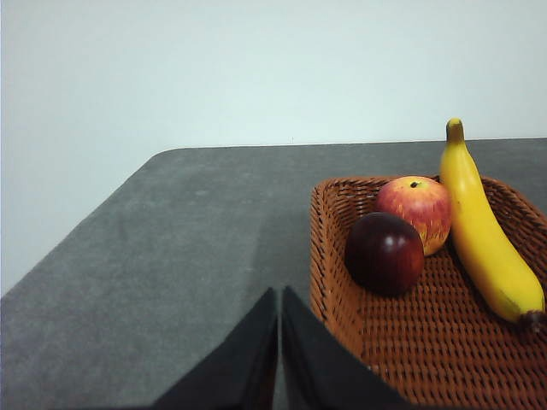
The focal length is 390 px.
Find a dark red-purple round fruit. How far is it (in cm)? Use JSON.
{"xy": [385, 248], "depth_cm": 30.1}
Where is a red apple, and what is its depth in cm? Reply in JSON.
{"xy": [419, 200], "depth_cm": 34.1}
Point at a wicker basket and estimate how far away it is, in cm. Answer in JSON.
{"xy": [433, 341], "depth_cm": 27.9}
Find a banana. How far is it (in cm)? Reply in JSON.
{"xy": [509, 286], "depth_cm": 27.6}
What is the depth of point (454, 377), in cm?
25.2
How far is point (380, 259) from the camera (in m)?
0.30
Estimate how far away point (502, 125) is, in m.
0.70
